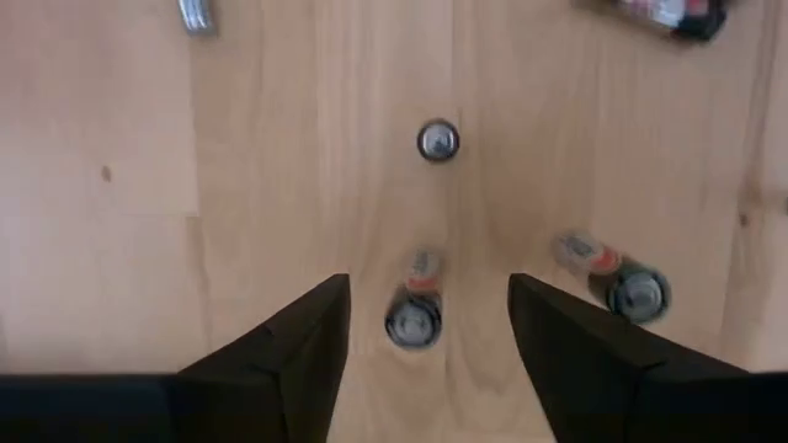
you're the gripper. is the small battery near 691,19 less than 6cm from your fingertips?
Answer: no
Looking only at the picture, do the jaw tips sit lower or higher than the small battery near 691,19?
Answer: lower
